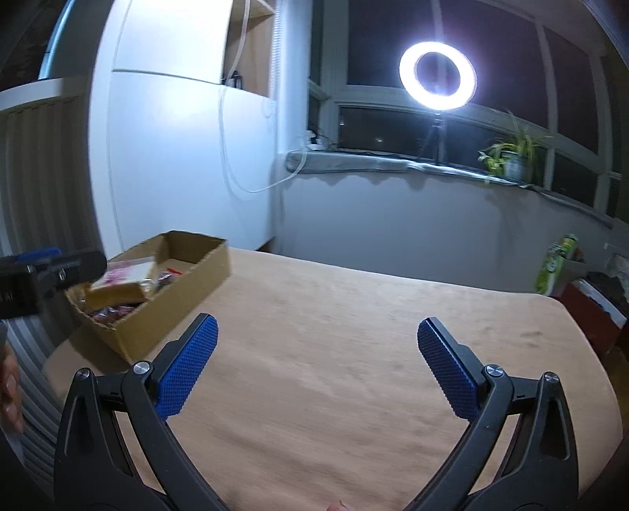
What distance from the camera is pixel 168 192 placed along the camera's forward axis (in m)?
0.43

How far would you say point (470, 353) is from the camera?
7.0 centimetres

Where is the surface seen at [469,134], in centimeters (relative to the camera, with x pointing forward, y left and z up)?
(116.9, -96.8, 72.1)

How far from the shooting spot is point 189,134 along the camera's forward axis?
439mm

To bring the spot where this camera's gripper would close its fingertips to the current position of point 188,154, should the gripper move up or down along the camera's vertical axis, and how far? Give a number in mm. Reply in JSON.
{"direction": "up", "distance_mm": 245}

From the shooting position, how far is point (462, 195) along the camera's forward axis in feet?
2.25

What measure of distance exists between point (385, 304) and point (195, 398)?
28.8 cm

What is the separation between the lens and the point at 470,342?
260 mm

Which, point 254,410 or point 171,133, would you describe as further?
point 171,133

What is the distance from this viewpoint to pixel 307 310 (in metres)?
0.34

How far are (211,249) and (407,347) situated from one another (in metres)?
0.35

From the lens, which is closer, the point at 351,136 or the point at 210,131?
the point at 210,131

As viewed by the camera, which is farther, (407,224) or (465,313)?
(407,224)

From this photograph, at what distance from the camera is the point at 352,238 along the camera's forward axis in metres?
0.86

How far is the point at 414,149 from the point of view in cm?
135.5

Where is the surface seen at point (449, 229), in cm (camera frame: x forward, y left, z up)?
(73.7, -46.0, 6.8)

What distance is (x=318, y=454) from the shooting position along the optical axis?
0.479 ft

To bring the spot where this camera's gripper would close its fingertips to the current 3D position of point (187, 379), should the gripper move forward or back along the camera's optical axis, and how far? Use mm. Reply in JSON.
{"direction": "back", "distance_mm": 57}

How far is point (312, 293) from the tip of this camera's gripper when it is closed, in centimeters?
24.6

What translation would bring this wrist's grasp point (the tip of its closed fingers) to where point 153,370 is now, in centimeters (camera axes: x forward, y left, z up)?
(-6.8, 5.5, -0.4)

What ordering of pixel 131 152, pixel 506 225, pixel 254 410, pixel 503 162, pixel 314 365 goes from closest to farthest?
1. pixel 254 410
2. pixel 314 365
3. pixel 131 152
4. pixel 503 162
5. pixel 506 225

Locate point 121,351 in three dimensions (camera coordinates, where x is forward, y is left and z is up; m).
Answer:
(0.188, 0.215, -0.114)

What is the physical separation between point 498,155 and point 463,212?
0.24 m

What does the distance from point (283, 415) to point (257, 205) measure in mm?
693

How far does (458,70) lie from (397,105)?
72.3 cm

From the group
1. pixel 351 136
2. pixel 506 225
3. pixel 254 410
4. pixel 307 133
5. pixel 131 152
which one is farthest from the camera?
pixel 351 136

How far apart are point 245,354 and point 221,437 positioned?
0.11 metres
